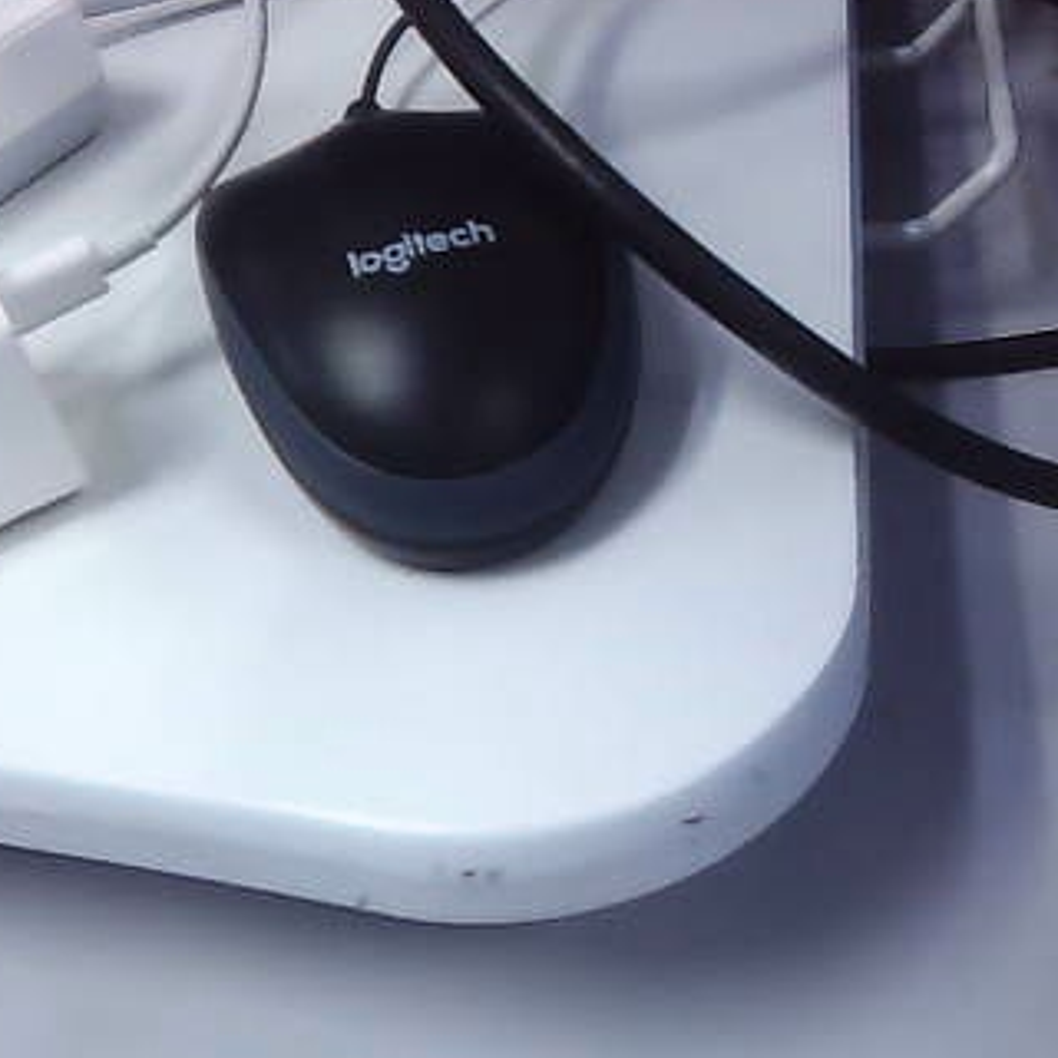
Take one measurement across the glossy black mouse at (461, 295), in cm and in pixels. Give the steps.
True size ~ 5.3 cm
Edges: (282, 461), (566, 198)
Size in pixels = sqrt((566 - 282)**2 + (461 - 198)**2) = 387 px
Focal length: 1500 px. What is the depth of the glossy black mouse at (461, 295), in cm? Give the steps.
Distance from the camera = focal length * true size / size in pixels = 1500 * 5.3 / 387 = 20.5 cm
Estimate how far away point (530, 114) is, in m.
0.202
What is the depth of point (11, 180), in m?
0.296
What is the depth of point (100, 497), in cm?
22.8
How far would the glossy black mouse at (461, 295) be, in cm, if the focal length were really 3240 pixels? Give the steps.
Distance from the camera = focal length * true size / size in pixels = 3240 * 5.3 / 387 = 44.4 cm
